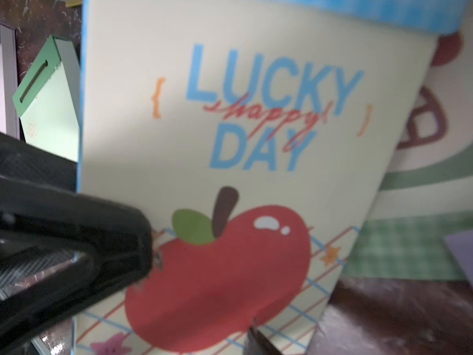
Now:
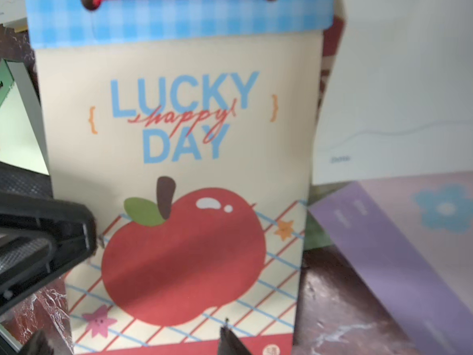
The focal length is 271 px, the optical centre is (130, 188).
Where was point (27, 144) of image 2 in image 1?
[66, 131]
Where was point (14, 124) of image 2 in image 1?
[55, 108]
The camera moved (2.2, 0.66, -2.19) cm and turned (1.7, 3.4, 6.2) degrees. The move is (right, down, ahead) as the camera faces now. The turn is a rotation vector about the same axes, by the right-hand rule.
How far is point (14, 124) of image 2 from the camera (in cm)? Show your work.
In image 1: (55, 108)
Lens distortion: small, but non-square pixels can throw off triangulation
Depth by eye ≈ 22.6 cm
